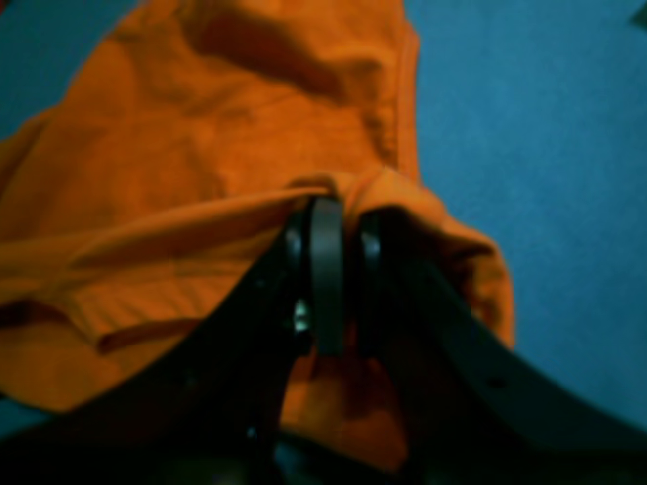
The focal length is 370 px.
Give me the range from the camera to the spot at pixel x=556, y=21.
~15.7 centimeters.
Does the camera see the spot at pixel x=319, y=140 from a shorter distance than the spot at pixel x=577, y=159? Answer yes or no.
No.
If you stretched a string from the spot at pixel x=443, y=128 straight to the spot at pixel x=3, y=366, how long would it be?
~25.8 centimeters.
What's the camera depth reading for the spot at pixel x=414, y=362?
~7.5 centimeters.
how far apart the spot at pixel x=319, y=140 and the spot at pixel x=556, y=21
~11.7 centimeters.
Estimate depth: the spot at pixel x=220, y=154.
~18.8 centimeters.
